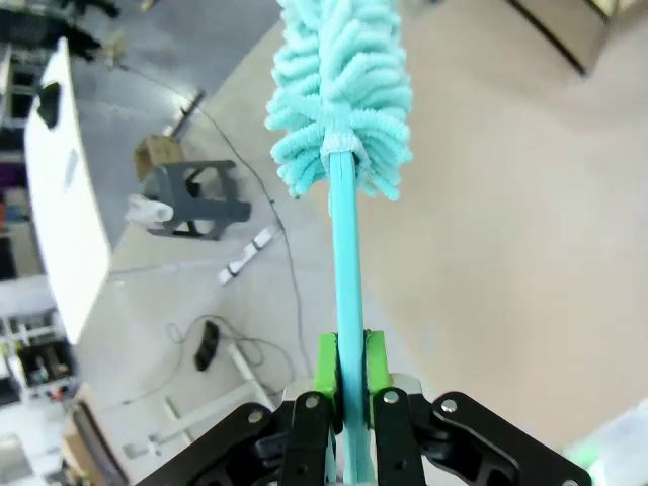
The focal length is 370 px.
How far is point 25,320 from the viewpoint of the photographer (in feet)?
10.683

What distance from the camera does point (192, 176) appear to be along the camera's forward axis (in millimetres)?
1821

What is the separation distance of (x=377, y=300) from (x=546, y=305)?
221 millimetres

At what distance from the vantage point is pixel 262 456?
9.7 cm

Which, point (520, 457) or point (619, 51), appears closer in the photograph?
point (520, 457)

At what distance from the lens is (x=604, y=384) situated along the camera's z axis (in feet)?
1.128

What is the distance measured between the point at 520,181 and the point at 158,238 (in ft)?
7.138

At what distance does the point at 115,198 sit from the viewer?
7.977 feet

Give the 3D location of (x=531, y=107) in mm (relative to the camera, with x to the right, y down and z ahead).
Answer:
(238, -167, 368)

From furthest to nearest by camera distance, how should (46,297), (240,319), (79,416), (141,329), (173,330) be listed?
(46,297) > (141,329) > (173,330) > (240,319) > (79,416)

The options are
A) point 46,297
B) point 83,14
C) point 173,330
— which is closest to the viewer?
point 173,330

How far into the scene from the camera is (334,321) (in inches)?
60.81

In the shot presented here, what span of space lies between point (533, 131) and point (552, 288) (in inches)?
7.28

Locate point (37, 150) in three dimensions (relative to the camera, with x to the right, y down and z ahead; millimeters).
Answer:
(-1299, -443, 1227)

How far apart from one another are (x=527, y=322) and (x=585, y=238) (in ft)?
0.403

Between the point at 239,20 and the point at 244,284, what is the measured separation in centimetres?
142.3

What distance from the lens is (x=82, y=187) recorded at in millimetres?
942

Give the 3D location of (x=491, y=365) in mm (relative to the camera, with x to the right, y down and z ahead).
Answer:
(204, 146, 419)

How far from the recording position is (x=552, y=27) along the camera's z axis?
0.338 meters

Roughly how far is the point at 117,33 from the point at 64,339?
339.4 cm

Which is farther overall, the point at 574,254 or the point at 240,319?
the point at 240,319

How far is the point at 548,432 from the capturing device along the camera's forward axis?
0.383 m

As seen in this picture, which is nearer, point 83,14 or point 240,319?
point 240,319
